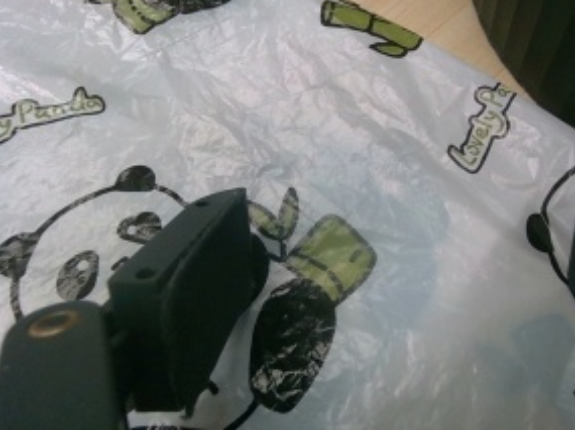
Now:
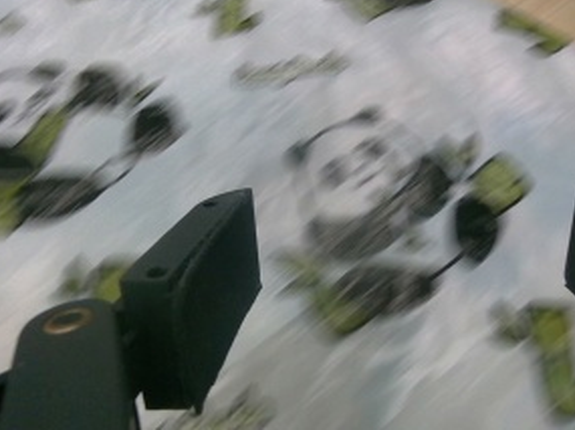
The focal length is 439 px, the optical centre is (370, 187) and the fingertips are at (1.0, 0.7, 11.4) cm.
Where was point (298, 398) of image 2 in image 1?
out of view
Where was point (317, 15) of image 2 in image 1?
[61, 31]
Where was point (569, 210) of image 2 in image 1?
[434, 280]
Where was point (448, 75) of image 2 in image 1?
[258, 100]
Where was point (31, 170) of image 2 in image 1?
out of view
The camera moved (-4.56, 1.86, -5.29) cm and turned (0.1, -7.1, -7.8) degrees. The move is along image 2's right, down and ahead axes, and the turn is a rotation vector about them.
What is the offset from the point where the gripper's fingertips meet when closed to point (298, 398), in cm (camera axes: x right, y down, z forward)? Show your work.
Same point in image 1: out of view, so can't triangulate
Depth ≈ 12.5 cm
Right of the camera = (x - centre x) * depth / focal length = (298 - 370) * 12.5 / 439 = -2.1 cm
Down from the camera = (y - centre y) * depth / focal length = (398 - 187) * 12.5 / 439 = 6.0 cm
Offset = (right, down, depth) - fingertips = (-2.1, 6.0, 12.5) - (1.0, 0.7, 11.4) = (-3.1, 5.3, 1.1) cm
Between the fingers? no
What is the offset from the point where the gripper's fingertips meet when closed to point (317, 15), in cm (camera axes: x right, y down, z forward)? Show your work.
Same point in image 1: (61, 31)
Lens distortion: small
Corrected for the turn = (61, 31) rotated by (-0.1, 7.1, 7.8) degrees = (158, 9)
Parallax in x = 158 - 317 = -159 px
Pixels from centre = 158 - 370 = -212 px
Depth = (focal length * move right - pixels from centre * move ahead) / parallax = (439 * (-4.56) - (-212) * (-5.29)) / (-159) = (-2001.84 - 1121.48) / (-159) = -3123.32 / (-159) = 19.6 cm
Right of the camera = (x - centre x) * depth / focal length = (317 - 370) * 19.6 / 439 = -2.4 cm
Down from the camera = (y - centre y) * depth / focal length = (15 - 187) * 19.6 / 439 = -7.7 cm
Offset = (right, down, depth) - fingertips = (-2.4, -7.7, 19.6) - (1.0, 0.7, 11.4) = (-3.4, -8.4, 8.2) cm
Between the fingers? no
